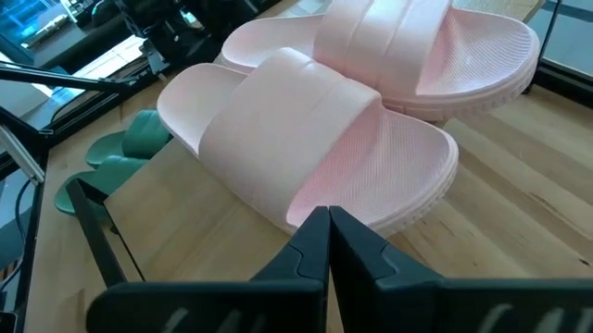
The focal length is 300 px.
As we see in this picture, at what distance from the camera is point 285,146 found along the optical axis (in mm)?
160

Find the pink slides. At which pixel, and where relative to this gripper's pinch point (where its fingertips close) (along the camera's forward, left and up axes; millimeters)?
[315,147], offset (47, 4, 29)

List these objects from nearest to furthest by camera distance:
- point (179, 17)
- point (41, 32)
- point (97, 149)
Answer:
1. point (97, 149)
2. point (179, 17)
3. point (41, 32)

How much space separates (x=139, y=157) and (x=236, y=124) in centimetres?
36.5

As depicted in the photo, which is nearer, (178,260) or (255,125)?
(255,125)

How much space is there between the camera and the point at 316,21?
271mm

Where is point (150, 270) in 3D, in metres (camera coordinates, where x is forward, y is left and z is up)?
(0.211, 0.107, -0.073)

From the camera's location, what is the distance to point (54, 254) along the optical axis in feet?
1.537

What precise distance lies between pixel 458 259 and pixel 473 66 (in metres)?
0.183

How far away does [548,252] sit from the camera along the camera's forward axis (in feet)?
0.855

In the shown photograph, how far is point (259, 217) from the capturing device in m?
0.205

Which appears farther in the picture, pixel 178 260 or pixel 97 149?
pixel 97 149

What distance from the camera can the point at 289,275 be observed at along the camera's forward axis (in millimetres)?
61

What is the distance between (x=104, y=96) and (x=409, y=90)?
0.734 m

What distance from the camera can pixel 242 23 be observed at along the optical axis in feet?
1.662

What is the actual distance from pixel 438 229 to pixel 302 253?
0.273m

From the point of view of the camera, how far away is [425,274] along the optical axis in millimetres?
61

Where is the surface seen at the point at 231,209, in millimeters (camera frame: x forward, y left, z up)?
(217, 51, -30)
